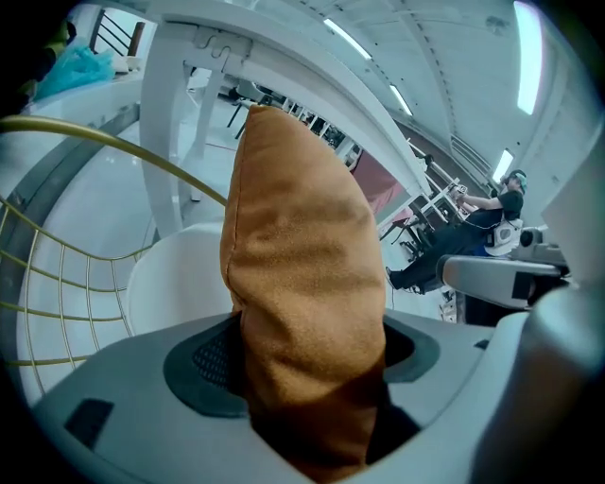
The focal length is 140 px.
Looking at the spot at pixel (319, 213) and the spot at pixel (366, 113), the one further back is the spot at pixel (366, 113).
The straight-line distance between the spot at pixel (388, 143) and the cushion at (300, 275) is 0.341 meters.
Judging by eye, the cushion at (300, 275) is 0.077 meters from the camera.
The depth of the spot at pixel (388, 143) is 0.248 meters.
Ranking the spot at pixel (412, 194) and the spot at pixel (388, 181) by depth, the farther comes out as the spot at pixel (388, 181).
The straight-line distance between the spot at pixel (415, 207) and the spot at pixel (412, 194) is 1.185 meters.
